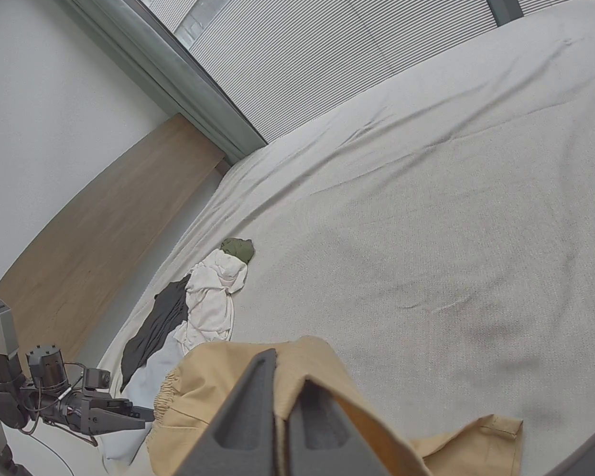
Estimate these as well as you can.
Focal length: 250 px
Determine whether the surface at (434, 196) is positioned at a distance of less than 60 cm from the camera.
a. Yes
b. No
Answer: a
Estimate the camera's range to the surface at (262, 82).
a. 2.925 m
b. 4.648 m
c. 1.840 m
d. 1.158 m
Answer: d
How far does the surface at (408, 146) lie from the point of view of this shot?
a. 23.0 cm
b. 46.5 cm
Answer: b
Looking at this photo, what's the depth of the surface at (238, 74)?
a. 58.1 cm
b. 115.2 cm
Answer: b
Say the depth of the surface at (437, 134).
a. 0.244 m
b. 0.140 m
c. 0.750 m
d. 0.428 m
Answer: d
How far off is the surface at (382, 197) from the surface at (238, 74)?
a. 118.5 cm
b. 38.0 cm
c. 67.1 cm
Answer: a
